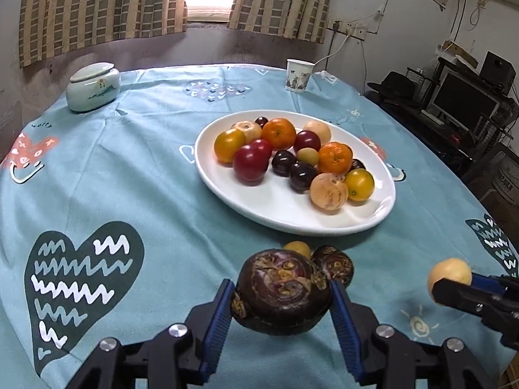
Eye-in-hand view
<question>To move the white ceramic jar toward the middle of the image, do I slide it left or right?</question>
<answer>right</answer>
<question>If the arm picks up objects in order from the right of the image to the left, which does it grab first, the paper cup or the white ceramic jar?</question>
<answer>the paper cup</answer>
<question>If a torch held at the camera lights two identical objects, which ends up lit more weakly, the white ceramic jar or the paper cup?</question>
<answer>the paper cup</answer>
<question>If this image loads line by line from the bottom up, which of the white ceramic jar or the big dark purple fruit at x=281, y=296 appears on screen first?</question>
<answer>the big dark purple fruit</answer>
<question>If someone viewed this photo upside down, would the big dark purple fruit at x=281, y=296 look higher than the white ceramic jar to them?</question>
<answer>yes</answer>
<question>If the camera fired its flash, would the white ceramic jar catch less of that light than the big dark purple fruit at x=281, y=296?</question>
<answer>yes</answer>
